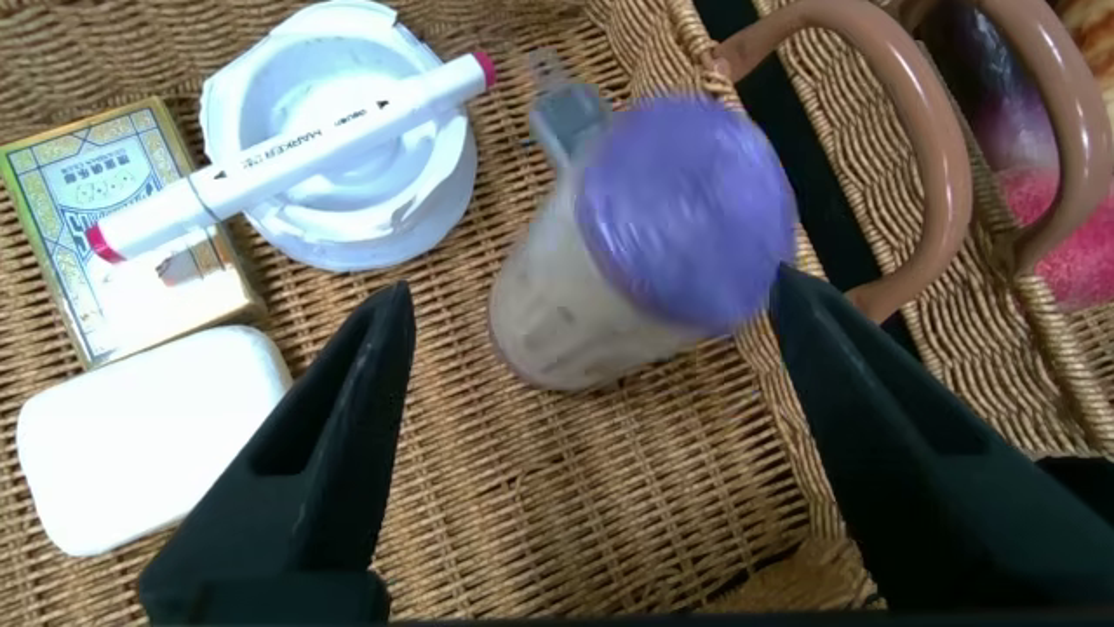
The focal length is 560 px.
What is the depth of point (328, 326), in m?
0.233
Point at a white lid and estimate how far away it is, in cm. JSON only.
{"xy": [369, 211], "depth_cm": 21.1}
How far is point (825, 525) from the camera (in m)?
0.227
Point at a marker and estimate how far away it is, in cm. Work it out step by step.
Pixel: (206, 197)
Opposite edges: (94, 250), (489, 63)
Span in the image = √((489 − 94)² + (250 − 63)²) = 437 px
True span ≈ 15.2 cm
Distance = focal length × true span ÷ span in the image = 560 × 15.2 ÷ 437 = 19.5 cm
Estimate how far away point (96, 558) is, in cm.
20.4
